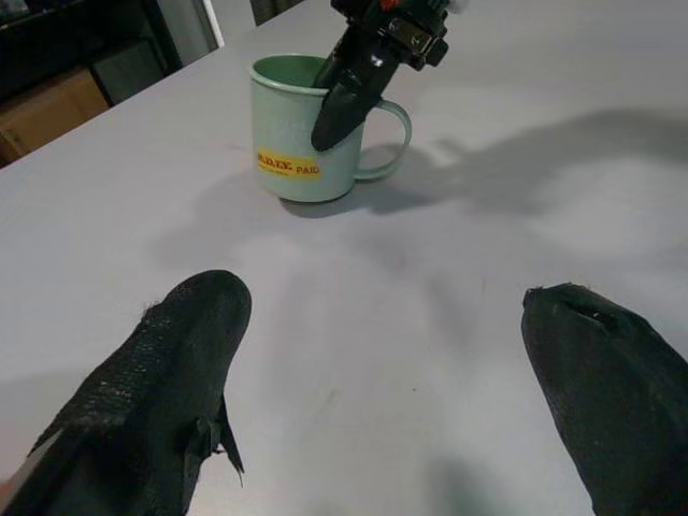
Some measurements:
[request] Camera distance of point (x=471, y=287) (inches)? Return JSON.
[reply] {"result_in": 9.8}
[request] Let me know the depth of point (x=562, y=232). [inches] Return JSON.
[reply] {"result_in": 10.6}
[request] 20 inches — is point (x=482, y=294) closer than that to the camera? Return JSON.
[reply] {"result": true}
